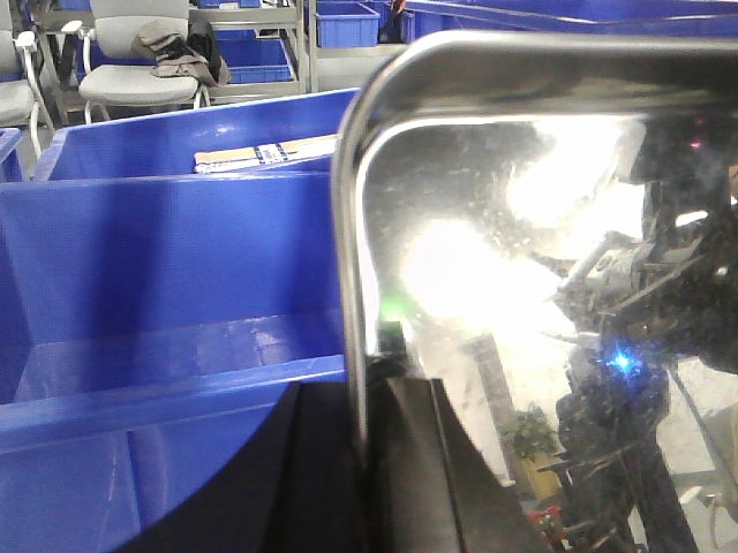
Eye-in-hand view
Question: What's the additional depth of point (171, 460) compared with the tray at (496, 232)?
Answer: 0.128 m.

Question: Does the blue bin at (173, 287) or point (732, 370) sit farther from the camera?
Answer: The blue bin at (173, 287).

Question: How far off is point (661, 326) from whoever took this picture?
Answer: 0.176 m.

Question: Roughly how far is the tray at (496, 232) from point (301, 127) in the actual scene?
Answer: 0.795 m.

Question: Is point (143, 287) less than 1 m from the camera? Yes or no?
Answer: Yes.

